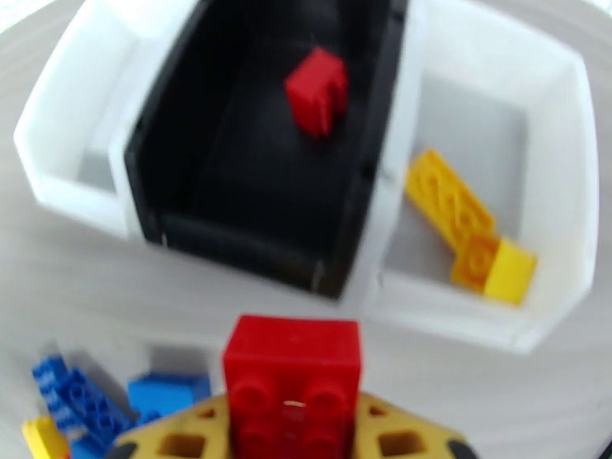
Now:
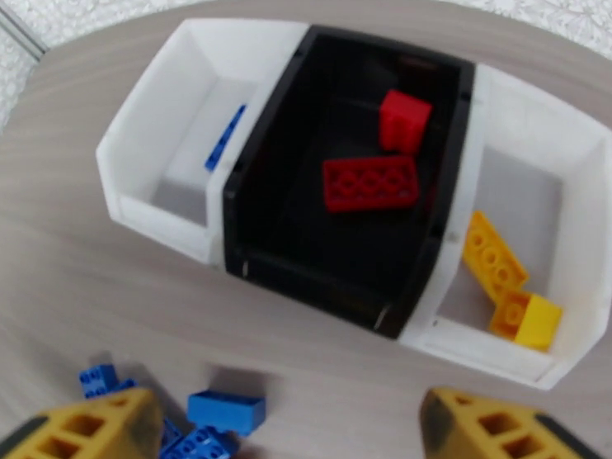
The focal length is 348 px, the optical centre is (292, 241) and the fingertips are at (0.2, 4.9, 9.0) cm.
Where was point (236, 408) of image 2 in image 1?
[176, 389]
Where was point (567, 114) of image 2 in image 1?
[525, 35]
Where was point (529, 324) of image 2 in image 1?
[498, 275]
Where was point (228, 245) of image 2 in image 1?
[140, 212]
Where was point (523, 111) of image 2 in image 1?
[473, 33]
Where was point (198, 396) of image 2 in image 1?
[139, 381]
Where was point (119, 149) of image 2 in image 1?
[37, 128]
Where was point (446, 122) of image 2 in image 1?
[376, 49]
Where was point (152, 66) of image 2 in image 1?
[64, 38]
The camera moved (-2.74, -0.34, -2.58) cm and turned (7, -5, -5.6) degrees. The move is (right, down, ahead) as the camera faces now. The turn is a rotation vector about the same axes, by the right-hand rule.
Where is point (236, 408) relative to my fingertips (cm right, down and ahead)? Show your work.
Match in image 1: (176, 389)
Lens distortion: too large to triangulate
Depth by eye ≈ 20.3 cm
Right of the camera ≈ -3.6 cm
Down from the camera ≈ 10.8 cm
From the fingertips = (right, down, depth) - fingertips = (-3.6, 10.8, 20.3) - (0.2, 4.9, 9.0) = (-3.8, 5.9, 11.3) cm
Between the fingers? no
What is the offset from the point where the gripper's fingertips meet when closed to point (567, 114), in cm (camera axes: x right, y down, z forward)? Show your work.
Match in image 1: (525, 35)
Lens distortion: too large to triangulate
Depth by eye ≈ 15.9 cm
Right of the camera ≈ 18.6 cm
Down from the camera ≈ -8.6 cm
From the fingertips = (right, down, depth) - fingertips = (18.6, -8.6, 15.9) - (0.2, 4.9, 9.0) = (18.4, -13.5, 6.9) cm
Between the fingers? no
